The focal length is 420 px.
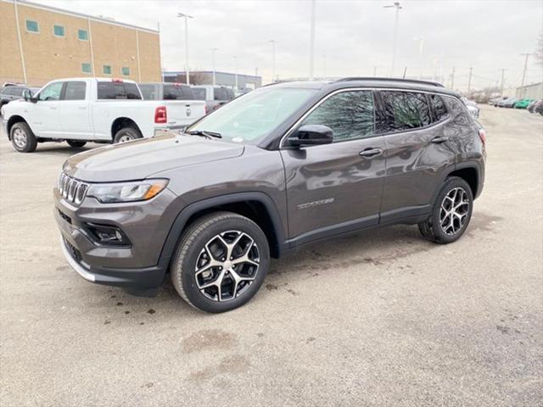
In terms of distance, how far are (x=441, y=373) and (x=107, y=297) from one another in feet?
8.59

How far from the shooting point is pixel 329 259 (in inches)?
172

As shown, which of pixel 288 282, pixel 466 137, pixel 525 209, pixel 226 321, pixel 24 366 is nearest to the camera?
pixel 24 366

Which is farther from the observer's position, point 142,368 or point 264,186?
point 264,186

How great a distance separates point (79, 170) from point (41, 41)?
180ft

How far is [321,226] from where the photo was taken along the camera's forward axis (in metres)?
3.71

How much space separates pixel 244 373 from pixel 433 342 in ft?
4.43

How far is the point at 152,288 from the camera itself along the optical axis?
3023 mm

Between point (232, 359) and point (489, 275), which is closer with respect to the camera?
point (232, 359)

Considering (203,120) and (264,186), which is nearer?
(264,186)

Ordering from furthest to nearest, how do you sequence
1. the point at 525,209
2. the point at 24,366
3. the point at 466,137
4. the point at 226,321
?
the point at 525,209 → the point at 466,137 → the point at 226,321 → the point at 24,366

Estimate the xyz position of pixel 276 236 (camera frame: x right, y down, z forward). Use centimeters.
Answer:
(4, 27, 342)

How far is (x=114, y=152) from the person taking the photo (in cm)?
341

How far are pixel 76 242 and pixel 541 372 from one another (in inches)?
126

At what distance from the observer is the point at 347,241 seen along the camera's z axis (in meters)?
4.93

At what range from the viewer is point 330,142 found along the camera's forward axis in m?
3.58

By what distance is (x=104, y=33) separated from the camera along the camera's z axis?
55.2 meters

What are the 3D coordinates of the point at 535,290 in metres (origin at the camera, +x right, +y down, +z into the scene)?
(2.36, 0.78, 3.75)

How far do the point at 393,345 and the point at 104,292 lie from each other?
238 cm

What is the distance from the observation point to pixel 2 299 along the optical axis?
3432mm

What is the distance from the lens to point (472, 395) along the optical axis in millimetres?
2428

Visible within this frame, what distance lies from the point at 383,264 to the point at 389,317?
1082mm

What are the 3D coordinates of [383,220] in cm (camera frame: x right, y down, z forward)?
(111, 16, 416)
